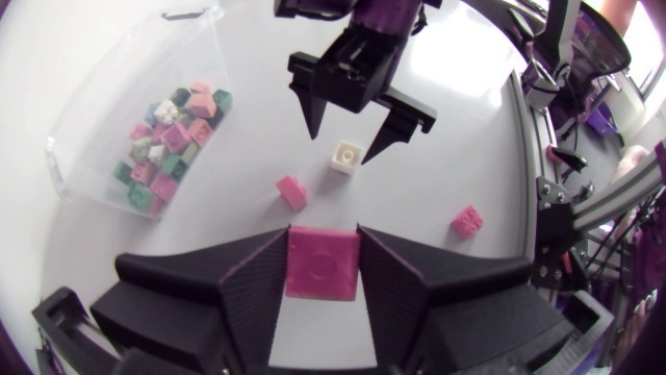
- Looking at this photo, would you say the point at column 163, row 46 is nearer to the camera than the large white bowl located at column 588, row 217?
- I can't answer that: there isn't a large white bowl in the photo.
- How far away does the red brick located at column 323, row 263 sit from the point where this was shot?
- Along the camera's viewing axis, the red brick located at column 323, row 263 is 9.2 cm out.
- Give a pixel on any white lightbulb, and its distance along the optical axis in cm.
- I can't tell, because I don't see any white lightbulb.
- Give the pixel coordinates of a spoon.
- There isn't a spoon in this view.
